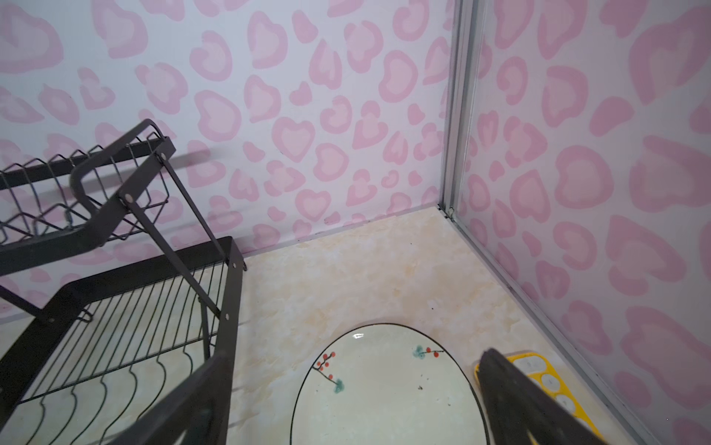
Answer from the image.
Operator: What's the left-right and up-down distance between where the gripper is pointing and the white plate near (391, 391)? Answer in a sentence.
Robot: To aim the arm at the white plate, jog it 1.9in to the right and 8.3in down.
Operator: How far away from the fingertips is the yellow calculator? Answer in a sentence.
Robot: The yellow calculator is located 11.7in from the end effector's fingertips.
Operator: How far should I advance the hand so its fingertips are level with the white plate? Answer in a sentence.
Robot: The forward offset of the white plate from the gripper's fingertips along the gripper's pointing direction is 4.6in.
